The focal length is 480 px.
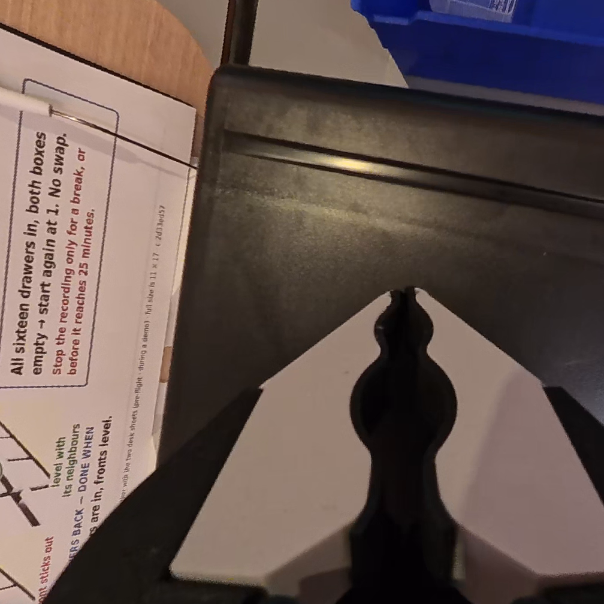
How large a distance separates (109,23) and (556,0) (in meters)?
0.278

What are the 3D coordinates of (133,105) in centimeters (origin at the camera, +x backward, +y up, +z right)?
(-25.2, 8.6, -7.0)

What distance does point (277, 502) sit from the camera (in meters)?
0.074

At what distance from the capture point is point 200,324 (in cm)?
17.7

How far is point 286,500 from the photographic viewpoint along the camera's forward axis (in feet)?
0.242

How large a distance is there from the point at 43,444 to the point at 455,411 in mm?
222

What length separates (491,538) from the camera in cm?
6.1

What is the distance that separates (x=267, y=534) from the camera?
69 mm

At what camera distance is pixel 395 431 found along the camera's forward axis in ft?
0.475

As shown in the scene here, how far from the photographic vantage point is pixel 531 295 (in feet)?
0.448

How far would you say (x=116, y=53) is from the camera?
0.248 metres

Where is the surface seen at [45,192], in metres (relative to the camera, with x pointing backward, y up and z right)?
(-0.238, 0.043, -0.101)

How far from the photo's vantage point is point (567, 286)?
13.3cm

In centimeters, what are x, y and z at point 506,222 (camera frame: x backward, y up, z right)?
(-13.9, 2.4, 6.3)
